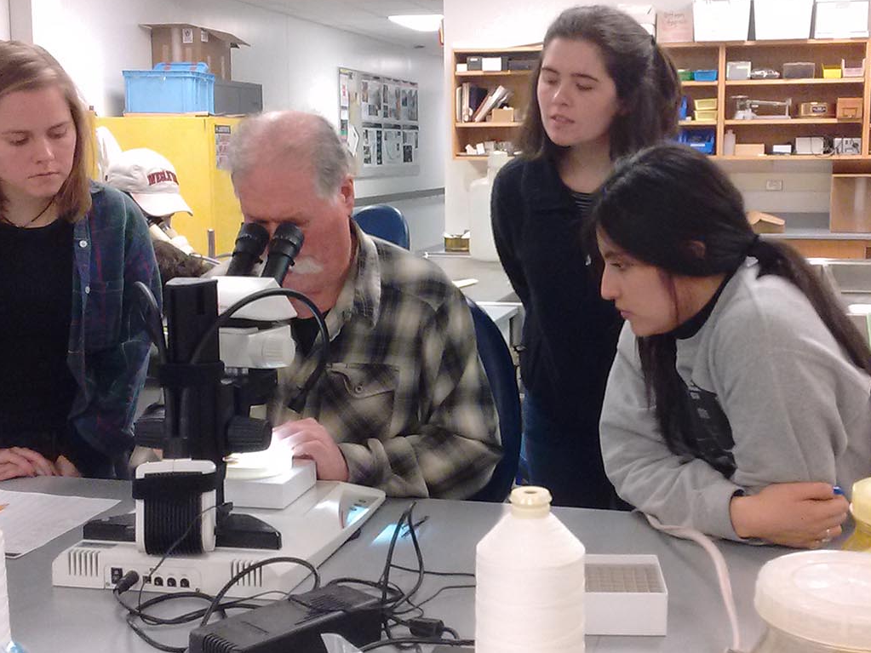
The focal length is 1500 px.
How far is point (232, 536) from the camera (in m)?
2.000
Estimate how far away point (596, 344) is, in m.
2.607
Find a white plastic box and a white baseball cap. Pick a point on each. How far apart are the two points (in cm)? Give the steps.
White plastic box: pixel (625, 595), depth ≈ 189.5 cm
White baseball cap: pixel (147, 180), depth ≈ 381.5 cm
Difference across the image ≈ 119.7 cm
Depth difference = 381.5 − 189.5 = 192.0 cm
Total distance = √(difference across the image² + depth difference²) = √(119.7² + 192.0²) = 226.3 cm
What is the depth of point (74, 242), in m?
2.419
